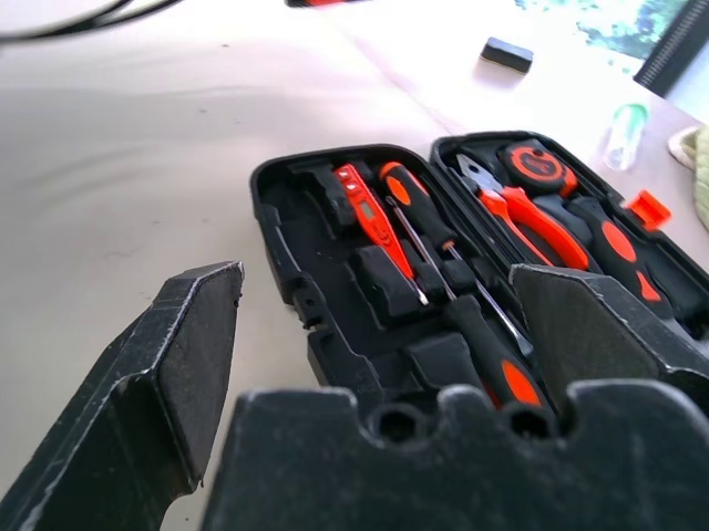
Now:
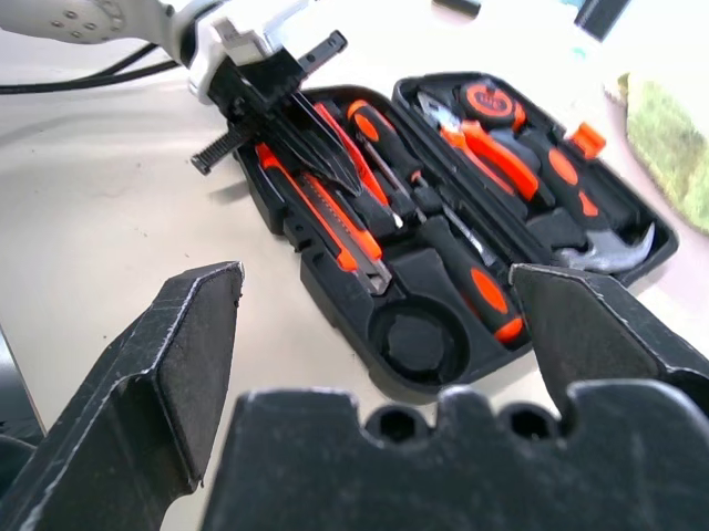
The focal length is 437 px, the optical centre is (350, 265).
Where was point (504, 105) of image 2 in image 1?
[553, 169]
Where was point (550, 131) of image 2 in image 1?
[604, 198]
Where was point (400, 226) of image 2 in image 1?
[425, 303]
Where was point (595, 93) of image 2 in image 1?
[658, 157]
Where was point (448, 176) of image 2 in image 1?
[484, 247]
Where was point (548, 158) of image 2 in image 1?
[602, 230]
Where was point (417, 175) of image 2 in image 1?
[449, 245]
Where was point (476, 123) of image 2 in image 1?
[520, 189]
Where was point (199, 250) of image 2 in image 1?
hidden
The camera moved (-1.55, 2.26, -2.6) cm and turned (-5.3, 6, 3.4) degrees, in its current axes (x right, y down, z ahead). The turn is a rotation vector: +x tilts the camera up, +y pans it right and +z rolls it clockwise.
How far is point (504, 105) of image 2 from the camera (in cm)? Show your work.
In image 1: (553, 169)
Lens distortion: small
With the camera's turn undone = (553, 169) rotated by (5.3, -6, -3.4) degrees = (497, 120)
Disparity in y = 120 − 105 = 15 px
Pixels from centre = 120 − 265 = -145 px
Depth = (focal length × move down − pixels from centre × move ahead) ÷ disparity = (437 × 2.26 − (-145) × (-2.6)) ÷ 15 = (987.62 − 377) ÷ 15 = 610.62 ÷ 15 = 40.7 cm
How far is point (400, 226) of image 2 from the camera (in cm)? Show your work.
In image 1: (425, 303)
Lens distortion: small
With the camera's turn undone = (425, 303) rotated by (5.3, -6, -3.4) degrees = (379, 259)
Disparity in y = 259 − 226 = 33 px
Pixels from centre = 259 − 265 = -6 px
Depth = (focal length × move down − pixels from centre × move ahead) ÷ disparity = (437 × 2.26 − (-6) × (-2.6)) ÷ 33 = (987.62 − 15.6) ÷ 33 = 972.02 ÷ 33 = 29.5 cm
